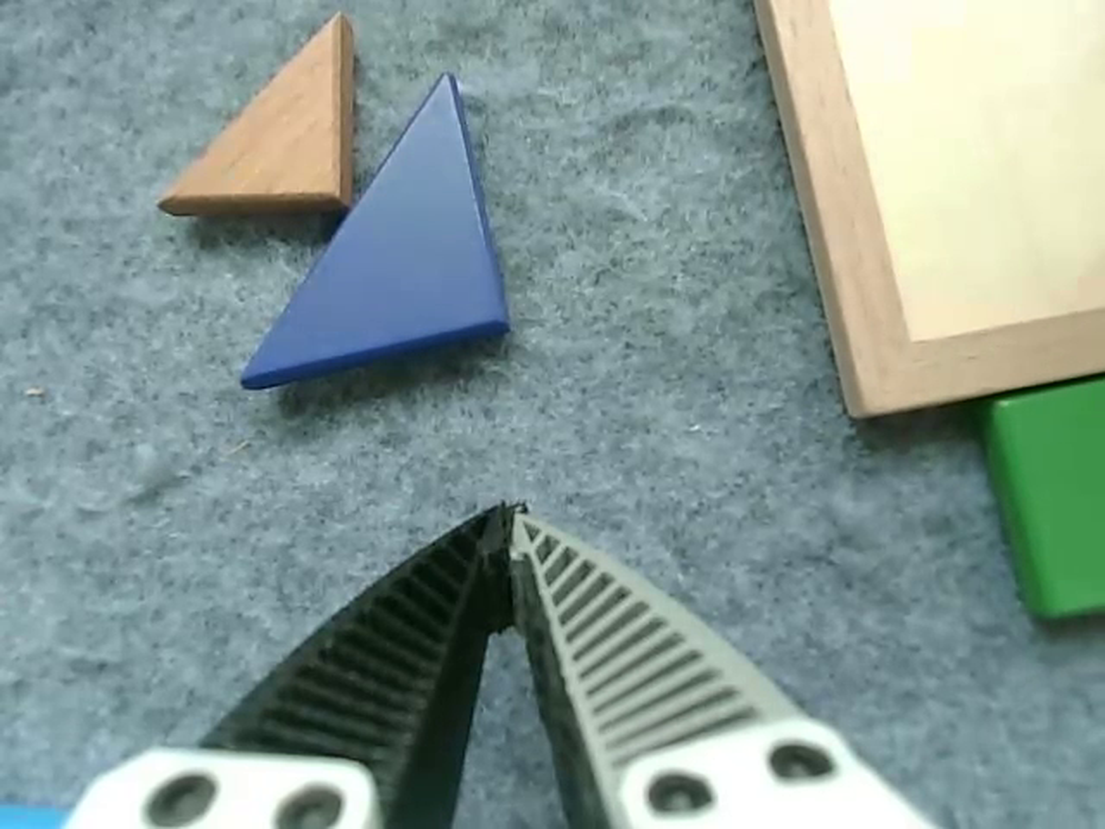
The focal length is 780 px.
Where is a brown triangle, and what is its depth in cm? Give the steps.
Location: (282, 156)
Opposite edges: (247, 107), (348, 204)
Apparent size = √((348 − 247)² + (204 − 107)²) = 140 px
Real size ≈ 2.5 cm
Depth = focal length × real size ÷ apparent size = 780 × 2.5 ÷ 140 = 13.9 cm
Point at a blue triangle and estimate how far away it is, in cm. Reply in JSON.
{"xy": [404, 280], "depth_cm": 13.3}
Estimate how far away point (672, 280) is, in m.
0.14
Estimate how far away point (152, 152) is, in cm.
15.0
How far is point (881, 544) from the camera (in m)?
0.13
